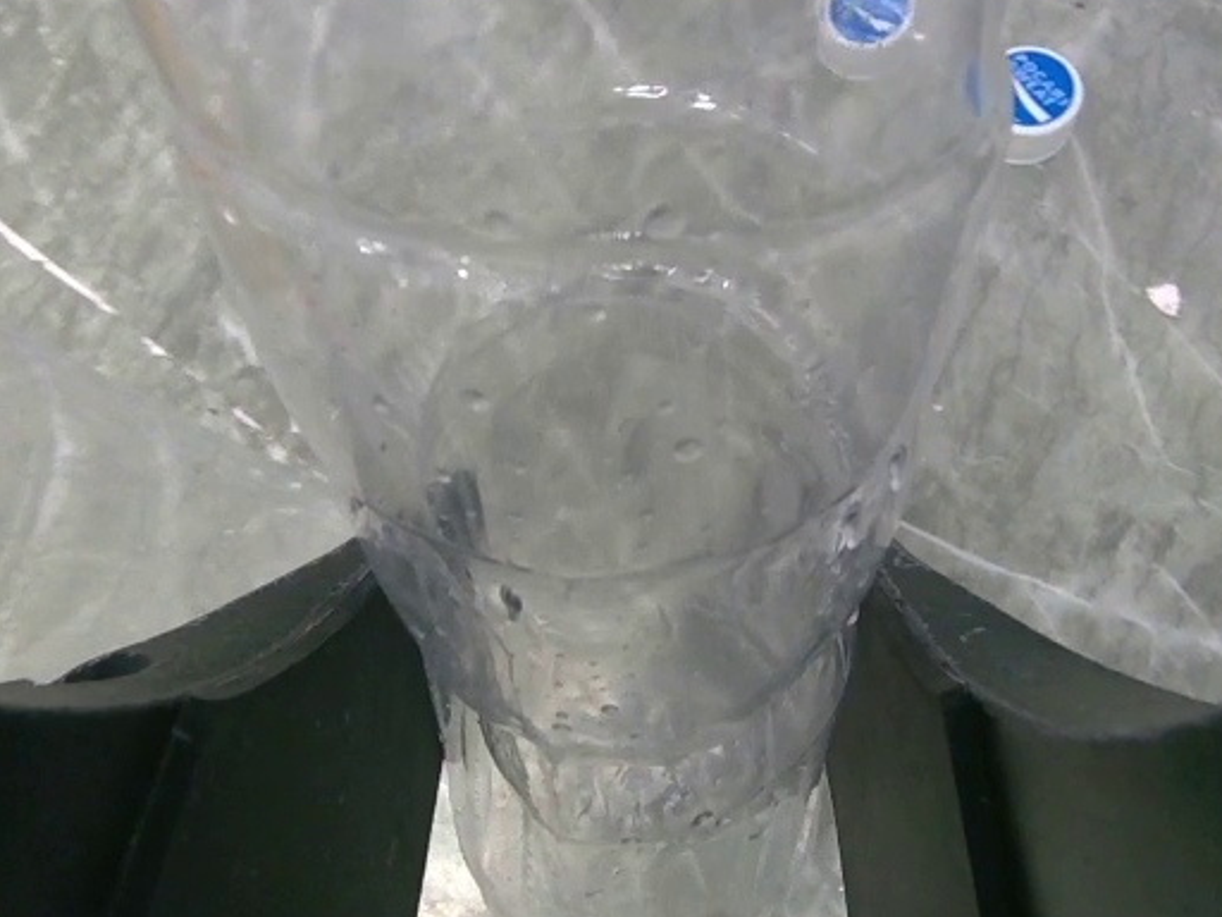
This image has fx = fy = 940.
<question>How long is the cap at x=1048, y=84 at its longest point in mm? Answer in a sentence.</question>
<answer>I'd say 31 millimetres.</answer>
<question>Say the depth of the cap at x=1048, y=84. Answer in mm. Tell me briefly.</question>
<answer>256 millimetres.</answer>
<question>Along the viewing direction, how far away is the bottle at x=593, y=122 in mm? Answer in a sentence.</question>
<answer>I'd say 281 millimetres.</answer>
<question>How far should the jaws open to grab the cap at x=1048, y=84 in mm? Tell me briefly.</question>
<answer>18 millimetres</answer>
